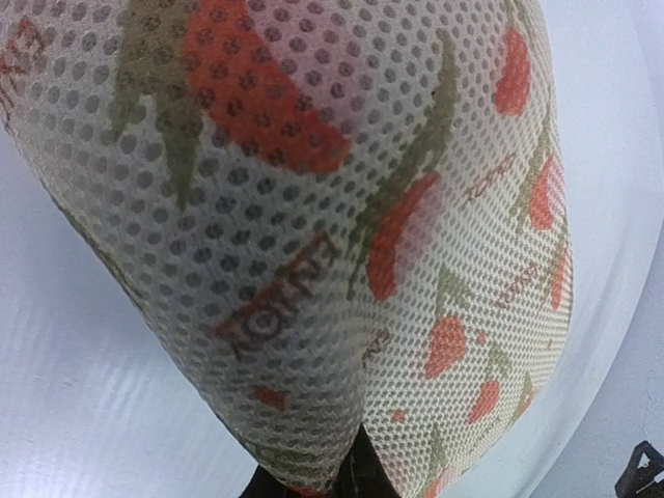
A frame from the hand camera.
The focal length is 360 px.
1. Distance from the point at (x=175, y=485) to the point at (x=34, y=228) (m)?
That's roughly 0.122 m.
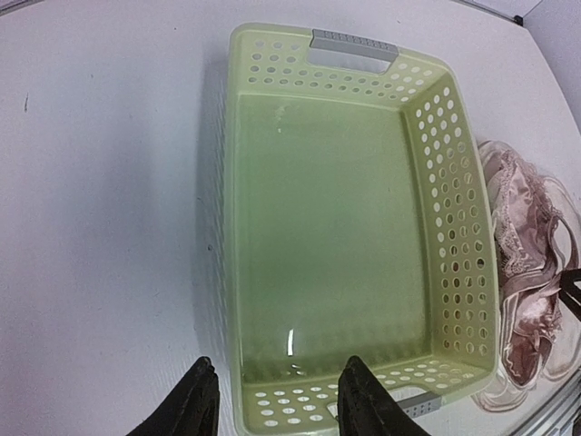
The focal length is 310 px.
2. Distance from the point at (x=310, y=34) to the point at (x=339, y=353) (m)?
That's roughly 0.269 m.
